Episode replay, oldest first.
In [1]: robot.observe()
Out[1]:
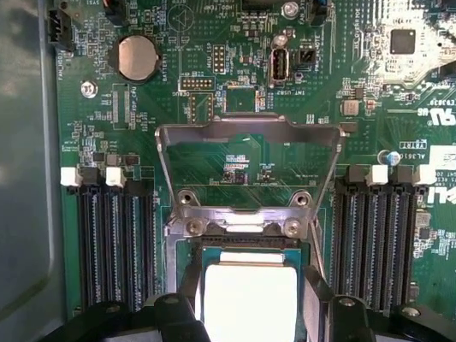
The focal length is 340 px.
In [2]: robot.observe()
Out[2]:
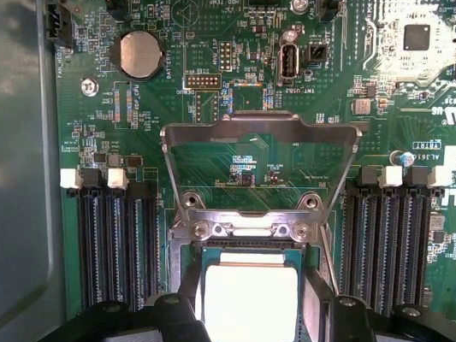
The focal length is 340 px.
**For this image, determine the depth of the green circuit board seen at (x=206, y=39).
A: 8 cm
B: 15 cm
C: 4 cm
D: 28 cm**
B

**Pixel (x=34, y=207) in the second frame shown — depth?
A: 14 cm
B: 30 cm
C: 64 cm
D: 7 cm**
A

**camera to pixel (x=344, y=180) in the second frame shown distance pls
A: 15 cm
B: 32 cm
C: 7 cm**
A

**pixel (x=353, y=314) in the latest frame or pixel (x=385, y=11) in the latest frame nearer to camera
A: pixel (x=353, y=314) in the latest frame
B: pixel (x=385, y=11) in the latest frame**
A

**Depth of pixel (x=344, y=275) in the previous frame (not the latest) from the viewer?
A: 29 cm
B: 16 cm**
B

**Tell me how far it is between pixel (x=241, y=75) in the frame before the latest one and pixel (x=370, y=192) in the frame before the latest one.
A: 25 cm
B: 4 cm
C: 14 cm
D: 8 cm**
D

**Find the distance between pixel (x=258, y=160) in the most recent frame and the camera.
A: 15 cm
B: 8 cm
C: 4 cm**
A

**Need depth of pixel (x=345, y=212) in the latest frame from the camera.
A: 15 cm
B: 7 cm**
A

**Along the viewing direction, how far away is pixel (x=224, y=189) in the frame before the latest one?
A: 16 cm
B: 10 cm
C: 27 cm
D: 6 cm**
A

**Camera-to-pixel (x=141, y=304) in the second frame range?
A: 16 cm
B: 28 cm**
A

